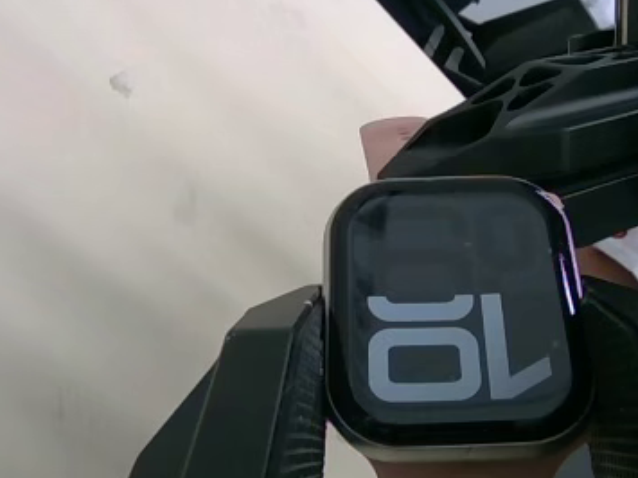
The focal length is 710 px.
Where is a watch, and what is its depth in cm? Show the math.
Position in the image: (455, 336)
Edges: (327, 324), (577, 314)
Apparent size = √((577 - 327)² + (324 - 314)²) = 250 px
Actual size ≈ 3.2 cm
Distance from the camera = focal length · actual size / apparent size = 710 · 3.2 / 250 = 9.1 cm
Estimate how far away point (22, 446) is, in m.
0.16
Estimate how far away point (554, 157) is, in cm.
11.0
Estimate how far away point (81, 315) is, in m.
0.19
